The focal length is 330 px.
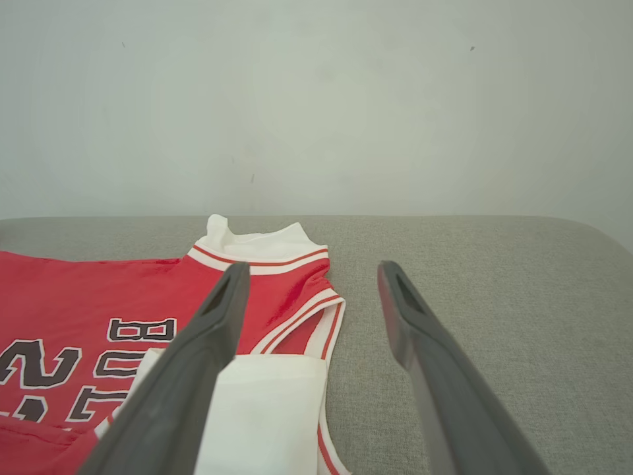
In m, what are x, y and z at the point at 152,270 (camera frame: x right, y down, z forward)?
(-0.175, 0.035, 0.348)

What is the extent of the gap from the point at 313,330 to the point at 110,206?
25.70 inches

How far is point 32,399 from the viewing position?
0.764 ft

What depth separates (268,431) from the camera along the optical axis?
0.629 feet

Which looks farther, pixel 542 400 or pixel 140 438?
pixel 542 400

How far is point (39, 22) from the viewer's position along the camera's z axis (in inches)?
21.16

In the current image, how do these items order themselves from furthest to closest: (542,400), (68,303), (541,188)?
(541,188) > (68,303) > (542,400)

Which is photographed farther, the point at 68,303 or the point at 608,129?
the point at 608,129

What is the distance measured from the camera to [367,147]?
1.892 ft

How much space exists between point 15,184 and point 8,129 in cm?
13.0

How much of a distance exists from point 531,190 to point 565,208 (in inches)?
3.13

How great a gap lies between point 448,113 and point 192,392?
1.884 feet

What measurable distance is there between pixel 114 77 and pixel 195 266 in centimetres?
45.9

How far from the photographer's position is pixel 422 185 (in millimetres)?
599

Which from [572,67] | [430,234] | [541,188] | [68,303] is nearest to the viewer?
[68,303]

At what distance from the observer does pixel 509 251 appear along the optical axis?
36.2cm

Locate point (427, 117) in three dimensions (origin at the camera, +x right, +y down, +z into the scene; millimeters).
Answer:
(186, -202, 538)

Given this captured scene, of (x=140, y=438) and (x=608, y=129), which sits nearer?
(x=140, y=438)

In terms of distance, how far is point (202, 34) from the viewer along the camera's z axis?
1.698 ft

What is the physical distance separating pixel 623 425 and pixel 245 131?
1.972 feet

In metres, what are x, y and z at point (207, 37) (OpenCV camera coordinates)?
(-0.177, -0.325, 0.519)

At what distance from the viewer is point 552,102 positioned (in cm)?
50.0

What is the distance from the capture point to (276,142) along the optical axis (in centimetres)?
59.5
